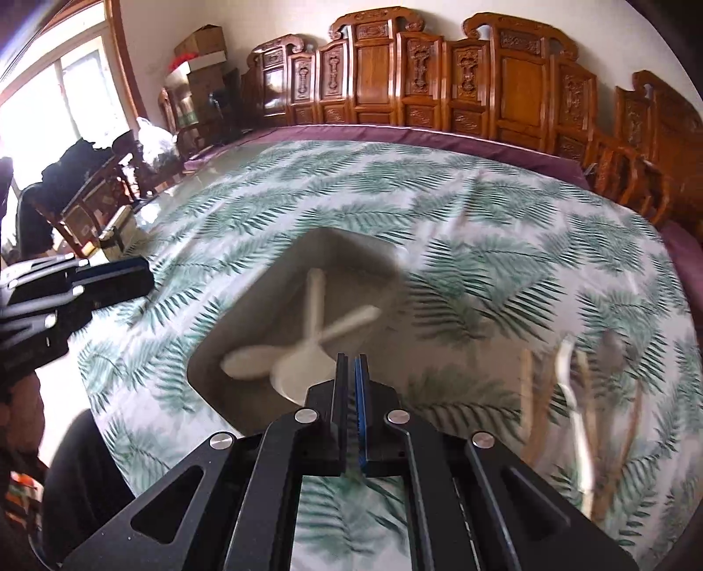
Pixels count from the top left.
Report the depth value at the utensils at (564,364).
The depth is 0.192 metres.
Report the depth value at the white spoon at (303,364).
The depth is 0.222 metres.
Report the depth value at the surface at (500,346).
The depth is 0.225 metres.
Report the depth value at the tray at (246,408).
The depth is 0.212 metres.
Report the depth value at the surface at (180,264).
The depth is 0.384 metres.
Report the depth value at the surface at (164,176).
The depth is 1.361 metres.
